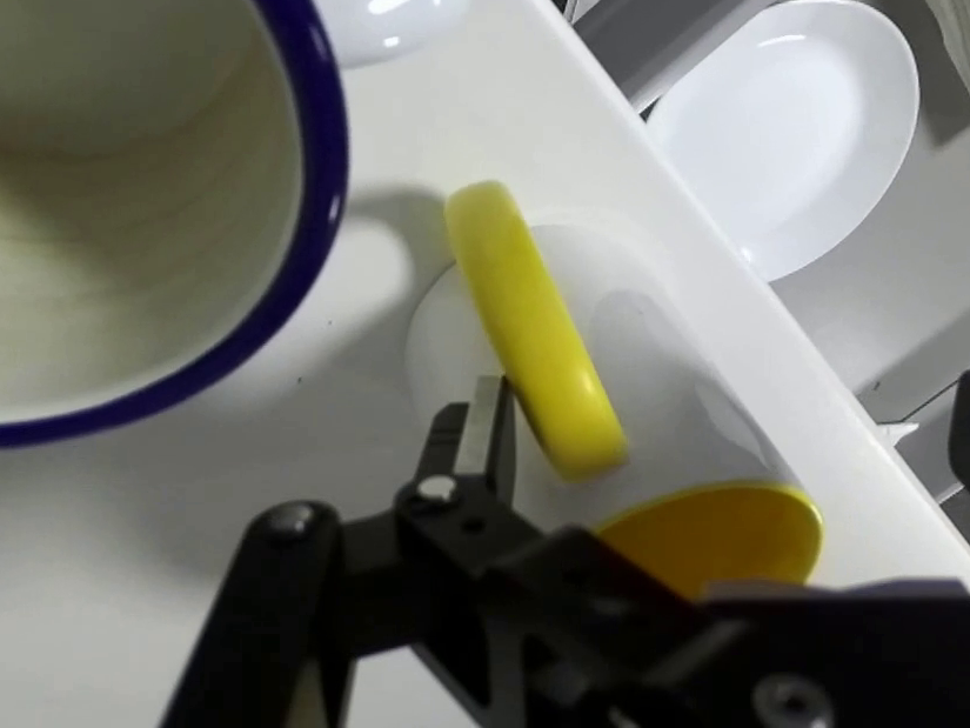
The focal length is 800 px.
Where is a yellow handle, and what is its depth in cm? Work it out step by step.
Pixel: (515, 296)
Opposite edges: (494, 348), (568, 313)
Size in pixels = √((568 − 494)² + (348 − 313)²) = 82 px
Real size ≈ 1.6 cm
Depth = focal length × real size / size in pixels = 800 × 1.6 / 82 = 15.6 cm
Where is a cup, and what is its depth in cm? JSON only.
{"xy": [87, 108], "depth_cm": 17.0}
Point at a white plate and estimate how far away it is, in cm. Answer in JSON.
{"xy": [782, 126], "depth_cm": 47.9}
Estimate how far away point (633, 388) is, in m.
0.17
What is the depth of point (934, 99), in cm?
51.2
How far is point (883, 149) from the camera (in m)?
0.50
